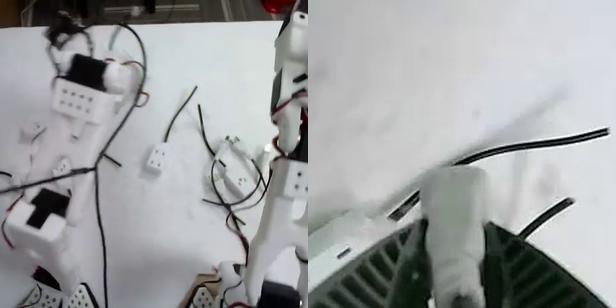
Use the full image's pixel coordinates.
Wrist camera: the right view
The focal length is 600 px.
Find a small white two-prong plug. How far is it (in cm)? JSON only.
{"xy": [454, 233], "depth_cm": 11.7}
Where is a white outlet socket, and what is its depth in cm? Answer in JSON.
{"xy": [329, 256], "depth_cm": 29.1}
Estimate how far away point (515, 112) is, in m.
0.337
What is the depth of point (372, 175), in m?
0.298
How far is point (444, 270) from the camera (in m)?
0.111
